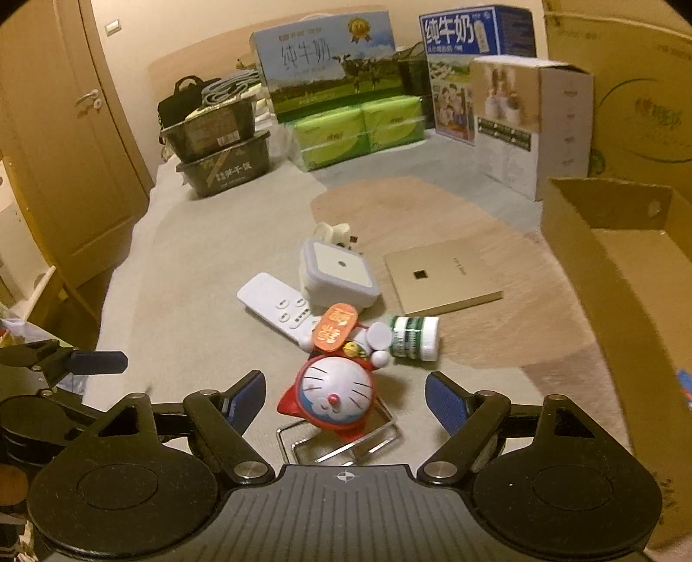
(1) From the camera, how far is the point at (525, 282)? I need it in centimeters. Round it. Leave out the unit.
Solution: 26
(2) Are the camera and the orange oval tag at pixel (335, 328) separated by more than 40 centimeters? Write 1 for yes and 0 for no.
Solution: 0
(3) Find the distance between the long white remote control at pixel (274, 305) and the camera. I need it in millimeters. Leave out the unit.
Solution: 280
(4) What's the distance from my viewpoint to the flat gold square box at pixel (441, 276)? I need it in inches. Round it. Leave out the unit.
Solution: 11
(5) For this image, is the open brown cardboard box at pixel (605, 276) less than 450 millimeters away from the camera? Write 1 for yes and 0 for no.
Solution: 1
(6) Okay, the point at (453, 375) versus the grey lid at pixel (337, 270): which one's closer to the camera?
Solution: point at (453, 375)
